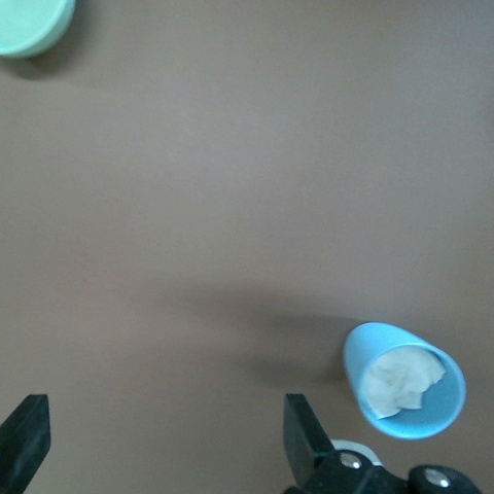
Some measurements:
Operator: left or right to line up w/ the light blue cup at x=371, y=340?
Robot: right
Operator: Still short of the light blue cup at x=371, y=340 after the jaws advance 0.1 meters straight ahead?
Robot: yes
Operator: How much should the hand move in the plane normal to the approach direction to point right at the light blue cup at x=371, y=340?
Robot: 0.176 meters to the right and 0.038 meters down
